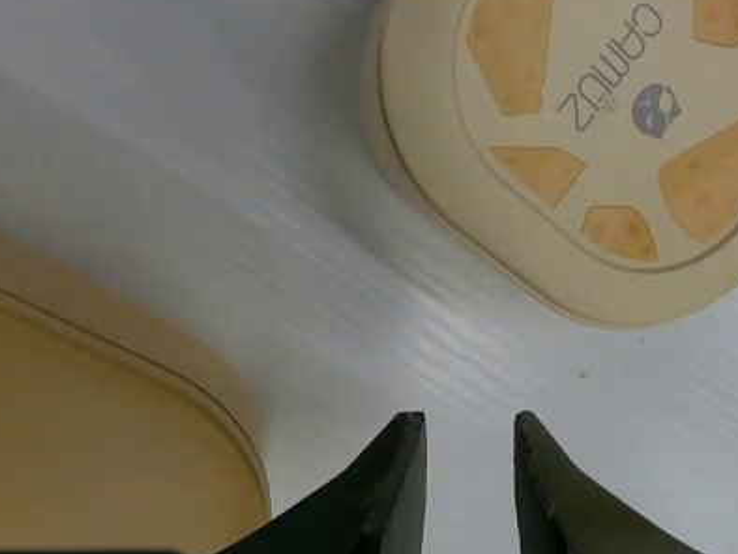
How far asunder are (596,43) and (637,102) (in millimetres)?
15

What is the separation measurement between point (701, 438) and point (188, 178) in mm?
170

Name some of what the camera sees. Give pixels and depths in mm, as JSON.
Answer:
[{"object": "cream oval plastic lunch box", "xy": [598, 109], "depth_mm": 146}, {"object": "white desk", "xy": [75, 55], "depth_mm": 176}]

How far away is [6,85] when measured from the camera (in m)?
0.17

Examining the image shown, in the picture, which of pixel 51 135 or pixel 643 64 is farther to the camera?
pixel 51 135

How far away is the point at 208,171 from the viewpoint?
7.26 inches

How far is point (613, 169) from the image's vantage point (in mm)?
149

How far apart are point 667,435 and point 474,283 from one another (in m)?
0.08

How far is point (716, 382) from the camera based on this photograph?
0.709 ft

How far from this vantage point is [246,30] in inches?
7.08

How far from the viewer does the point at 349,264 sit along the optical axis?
193 millimetres

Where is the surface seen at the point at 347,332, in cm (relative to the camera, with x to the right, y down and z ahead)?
(-0.5, 1.5, 19.6)

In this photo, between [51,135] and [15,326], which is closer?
[15,326]

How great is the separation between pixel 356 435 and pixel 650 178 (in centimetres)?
10.4

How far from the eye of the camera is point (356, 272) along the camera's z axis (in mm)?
194

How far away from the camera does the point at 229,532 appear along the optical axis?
0.493ft

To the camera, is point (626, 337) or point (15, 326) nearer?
point (15, 326)

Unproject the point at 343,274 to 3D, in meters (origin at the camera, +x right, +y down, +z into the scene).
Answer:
(-0.006, 0.000, 0.193)
